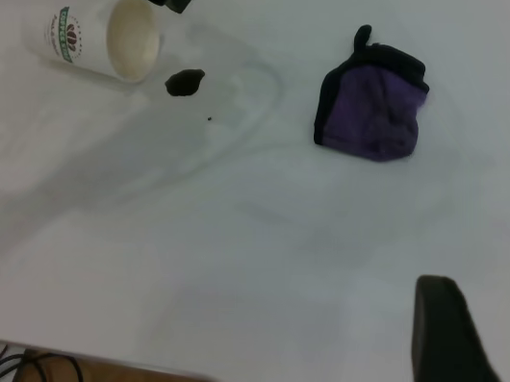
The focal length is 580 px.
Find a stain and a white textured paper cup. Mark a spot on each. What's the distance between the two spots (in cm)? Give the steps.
Stain: at (183, 84), depth ~ 61.6 cm
White textured paper cup: at (110, 38), depth ~ 58.1 cm
Gap across the image ~ 7.6 cm
Depth gap = 61.6 - 58.1 = 3.5 cm
Straight-line distance = sqrt(gap across the image**2 + depth gap**2) = sqrt(7.6**2 + 3.5**2) = 8.4 cm
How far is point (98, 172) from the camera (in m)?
0.561
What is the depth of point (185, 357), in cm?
46.3
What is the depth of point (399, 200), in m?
0.527
